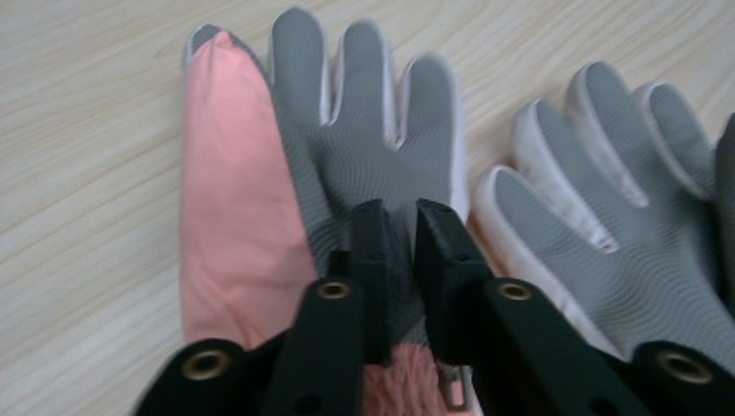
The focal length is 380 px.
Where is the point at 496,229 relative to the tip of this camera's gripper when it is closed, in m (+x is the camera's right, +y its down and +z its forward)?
(0.040, 0.001, 0.030)

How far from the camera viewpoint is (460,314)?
0.078 meters

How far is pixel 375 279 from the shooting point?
79 millimetres

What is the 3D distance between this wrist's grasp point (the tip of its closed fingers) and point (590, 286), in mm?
70

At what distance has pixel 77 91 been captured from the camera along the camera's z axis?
0.179 meters

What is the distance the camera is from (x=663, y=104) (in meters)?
0.186

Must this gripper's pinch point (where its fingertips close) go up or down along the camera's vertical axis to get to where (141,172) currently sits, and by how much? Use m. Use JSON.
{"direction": "up", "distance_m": 0.023}

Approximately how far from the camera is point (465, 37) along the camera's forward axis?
8.33 inches

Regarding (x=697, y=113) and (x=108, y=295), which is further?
(x=697, y=113)

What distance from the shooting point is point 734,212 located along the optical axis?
147mm

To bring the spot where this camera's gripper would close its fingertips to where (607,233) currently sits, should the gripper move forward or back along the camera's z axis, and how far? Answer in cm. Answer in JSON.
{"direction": "forward", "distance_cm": 3.0}

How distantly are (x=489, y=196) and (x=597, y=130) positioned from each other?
0.073m

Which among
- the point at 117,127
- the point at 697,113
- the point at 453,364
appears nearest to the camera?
the point at 453,364

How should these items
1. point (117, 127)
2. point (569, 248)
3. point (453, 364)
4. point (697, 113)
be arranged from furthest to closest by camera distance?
1. point (697, 113)
2. point (117, 127)
3. point (569, 248)
4. point (453, 364)

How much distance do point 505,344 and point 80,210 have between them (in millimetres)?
172

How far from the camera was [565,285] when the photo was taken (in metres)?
0.123

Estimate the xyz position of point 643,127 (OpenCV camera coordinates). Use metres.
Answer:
(0.129, -0.038, 0.174)

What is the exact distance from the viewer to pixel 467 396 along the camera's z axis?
0.275ft

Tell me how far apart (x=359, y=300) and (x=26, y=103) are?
20.1 centimetres

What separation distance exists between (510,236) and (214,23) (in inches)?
7.38

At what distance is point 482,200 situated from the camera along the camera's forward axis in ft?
0.465

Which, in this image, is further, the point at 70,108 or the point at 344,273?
the point at 70,108

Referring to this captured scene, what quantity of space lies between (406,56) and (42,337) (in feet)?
0.658

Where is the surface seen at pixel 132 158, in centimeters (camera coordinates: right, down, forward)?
(-10.5, -2.2, 16.6)

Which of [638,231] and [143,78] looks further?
[143,78]

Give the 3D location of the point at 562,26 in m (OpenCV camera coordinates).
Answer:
(0.116, -0.108, 0.222)

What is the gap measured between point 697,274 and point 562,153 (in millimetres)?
67
